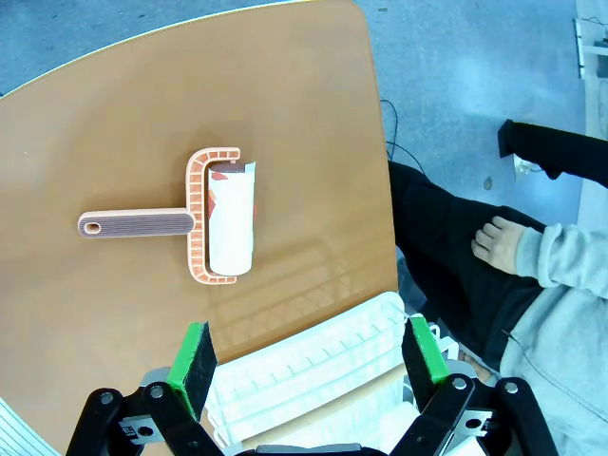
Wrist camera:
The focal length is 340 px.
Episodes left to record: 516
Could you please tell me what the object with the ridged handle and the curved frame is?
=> A lint roller
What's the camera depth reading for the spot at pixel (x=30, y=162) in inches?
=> 9.7
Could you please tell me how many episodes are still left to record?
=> There are 516 episodes left to record.
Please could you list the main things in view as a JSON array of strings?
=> ["lint roller", "brown table", "white slotted plastic object", "gripper jaws with green pads", "person in a light grey top and black trousers", "blue-grey floor", "black cable"]
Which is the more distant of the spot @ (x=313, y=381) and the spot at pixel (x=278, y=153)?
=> spot @ (x=313, y=381)
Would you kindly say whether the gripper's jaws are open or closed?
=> Open
